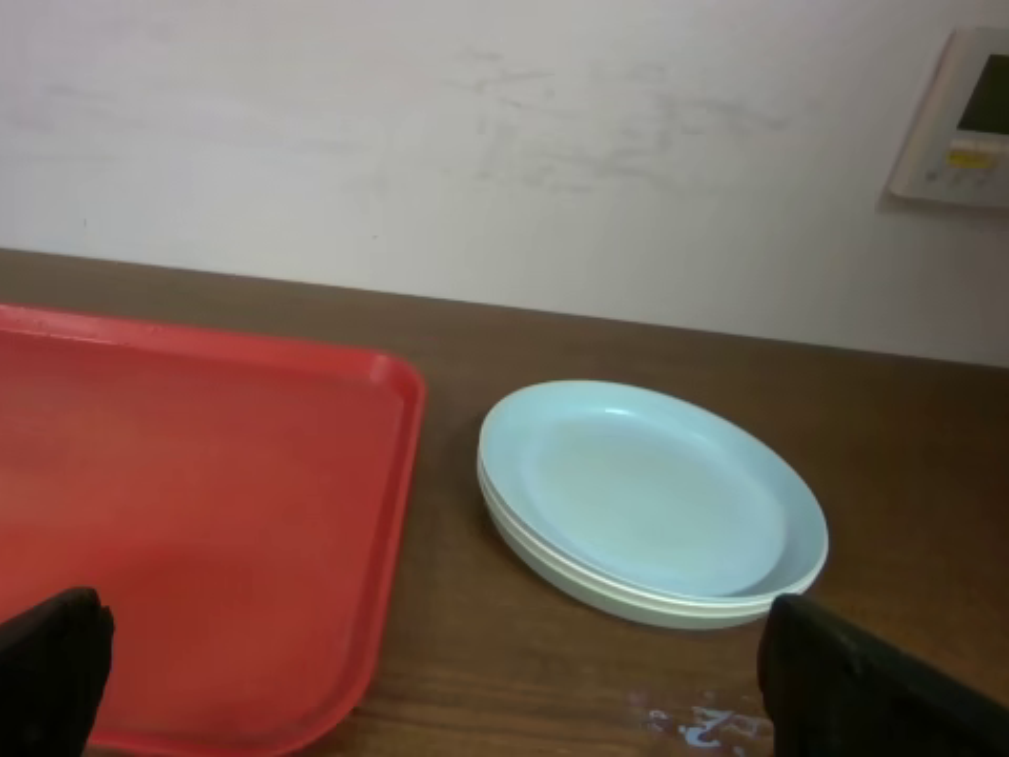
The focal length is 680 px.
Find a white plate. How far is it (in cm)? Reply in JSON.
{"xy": [640, 484], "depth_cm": 40.6}
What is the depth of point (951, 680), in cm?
6.9
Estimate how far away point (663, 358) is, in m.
0.57
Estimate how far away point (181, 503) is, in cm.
36.1
